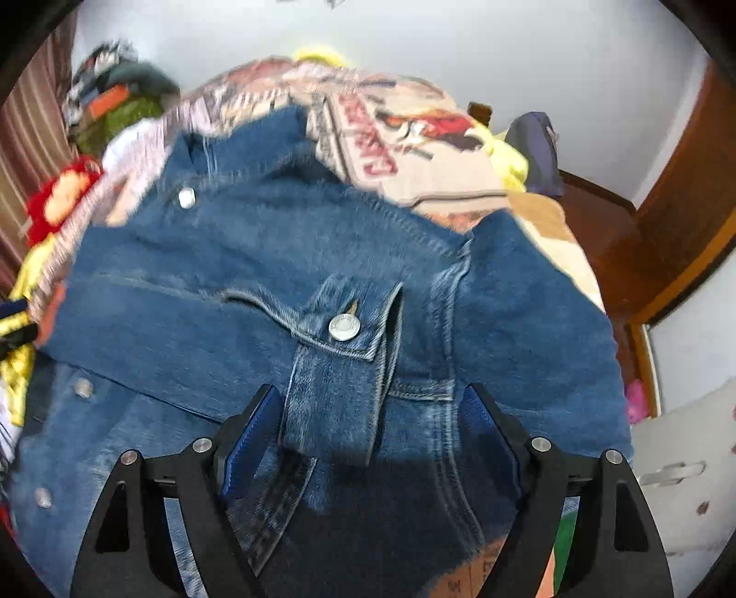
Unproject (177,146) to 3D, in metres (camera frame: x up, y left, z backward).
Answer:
(0.193, 0.227, -0.232)

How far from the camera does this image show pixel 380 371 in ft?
0.441

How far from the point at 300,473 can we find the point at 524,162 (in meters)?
0.458

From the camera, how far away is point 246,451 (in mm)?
73

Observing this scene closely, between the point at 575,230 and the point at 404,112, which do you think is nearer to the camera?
the point at 404,112

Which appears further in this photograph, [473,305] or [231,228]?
[231,228]

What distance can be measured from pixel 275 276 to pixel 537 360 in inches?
6.71

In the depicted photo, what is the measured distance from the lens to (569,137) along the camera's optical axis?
3.423 feet

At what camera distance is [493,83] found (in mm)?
922

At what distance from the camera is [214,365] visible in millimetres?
146

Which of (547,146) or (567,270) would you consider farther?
(547,146)

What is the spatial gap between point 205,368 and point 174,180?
218 mm

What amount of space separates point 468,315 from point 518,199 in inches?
8.20

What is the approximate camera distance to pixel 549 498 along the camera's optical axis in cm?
4.7

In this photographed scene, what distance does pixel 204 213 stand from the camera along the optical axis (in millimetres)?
215

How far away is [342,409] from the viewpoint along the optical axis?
122 mm

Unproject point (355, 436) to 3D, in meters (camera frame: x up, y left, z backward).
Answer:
(-0.056, 0.007, -0.118)

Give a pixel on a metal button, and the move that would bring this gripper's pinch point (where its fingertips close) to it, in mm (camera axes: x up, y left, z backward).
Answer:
(344,326), offset (28, 15, -19)
